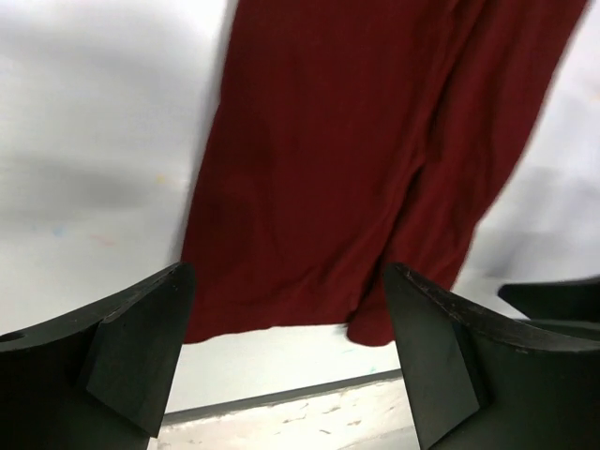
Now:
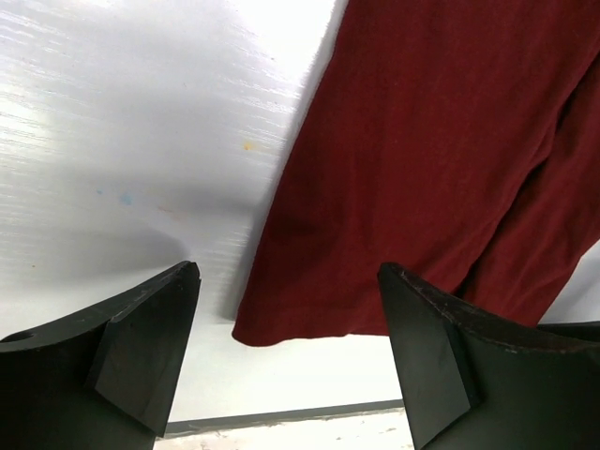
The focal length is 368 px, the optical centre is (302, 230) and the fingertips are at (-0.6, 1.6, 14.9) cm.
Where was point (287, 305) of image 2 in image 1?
[211, 306]
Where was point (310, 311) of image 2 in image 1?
[234, 310]
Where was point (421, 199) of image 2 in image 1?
[318, 208]
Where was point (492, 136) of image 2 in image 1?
[370, 153]
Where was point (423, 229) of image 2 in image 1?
[325, 232]
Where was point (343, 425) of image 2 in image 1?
[290, 409]
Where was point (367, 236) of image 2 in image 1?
[276, 243]
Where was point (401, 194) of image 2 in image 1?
[300, 206]
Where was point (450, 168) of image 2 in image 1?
[338, 181]
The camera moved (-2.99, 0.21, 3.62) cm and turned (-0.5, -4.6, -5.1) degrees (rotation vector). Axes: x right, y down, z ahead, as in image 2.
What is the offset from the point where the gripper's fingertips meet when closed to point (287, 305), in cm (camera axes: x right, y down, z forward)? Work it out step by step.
Same point in image 1: (211, 306)
Lens distortion: small
Corrected for the turn = (211, 306) rotated by (0.5, 4.6, 5.1) degrees = (236, 294)
Shift in x = 236 - 287 = -51 px
Pixels from centre = 236 - 302 = -66 px
Depth = (focal length × move right - pixels from centre × move ahead) / shift = (368 × (-2.99) - (-66) × 3.62) / (-51) = (-1100.32 - (-238.92)) / (-51) = -861.4 / (-51) = 16.9 cm
Right of the camera = (x - centre x) × depth / focal length = (287 - 302) × 16.9 / 368 = -0.7 cm
Down from the camera = (y - centre y) × depth / focal length = (305 - 230) × 16.9 / 368 = 3.4 cm
Offset = (right, down, depth) - fingertips = (-0.7, 3.4, 16.9) - (-0.6, 1.6, 14.9) = (-0.1, 1.8, 2.0) cm
Between the fingers? no
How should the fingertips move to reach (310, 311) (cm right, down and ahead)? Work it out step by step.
Same point in image 1: (234, 310)
Lens distortion: small
Corrected for the turn = (234, 310) rotated by (0.5, 4.6, 5.1) degrees = (258, 301)
Shift in x = 258 - 310 = -52 px
Pixels from centre = 258 - 302 = -44 px
Depth = (focal length × move right - pixels from centre × move ahead) / shift = (368 × (-2.99) - (-44) × 3.62) / (-52) = (-1100.32 - (-159.28)) / (-52) = -941.04 / (-52) = 18.1 cm
Right of the camera = (x - centre x) × depth / focal length = (310 - 302) × 18.1 / 368 = 0.4 cm
Down from the camera = (y - centre y) × depth / focal length = (311 - 230) × 18.1 / 368 = 4.0 cm
Offset = (right, down, depth) - fingertips = (0.4, 4.0, 18.1) - (-0.6, 1.6, 14.9) = (1.0, 2.4, 3.2) cm
Between the fingers? no
